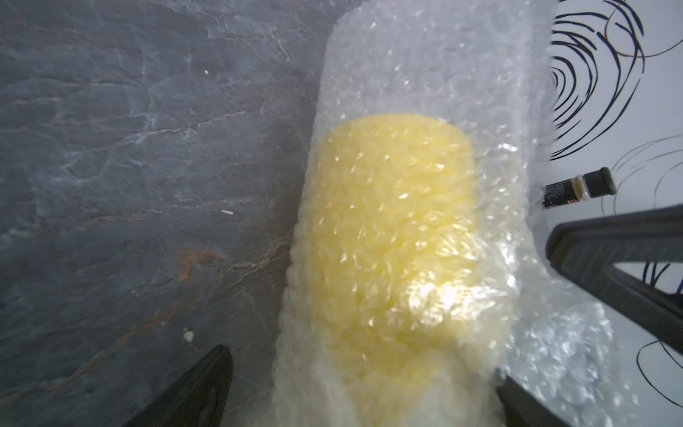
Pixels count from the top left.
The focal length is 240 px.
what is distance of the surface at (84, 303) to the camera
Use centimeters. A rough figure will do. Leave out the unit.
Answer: 8
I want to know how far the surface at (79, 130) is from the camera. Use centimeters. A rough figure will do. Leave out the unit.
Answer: 9
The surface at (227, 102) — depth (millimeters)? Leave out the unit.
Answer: 125
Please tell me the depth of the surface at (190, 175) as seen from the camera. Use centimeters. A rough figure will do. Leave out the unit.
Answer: 11
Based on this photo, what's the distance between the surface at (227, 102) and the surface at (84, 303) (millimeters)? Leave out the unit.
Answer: 98
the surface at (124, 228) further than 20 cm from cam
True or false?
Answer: False
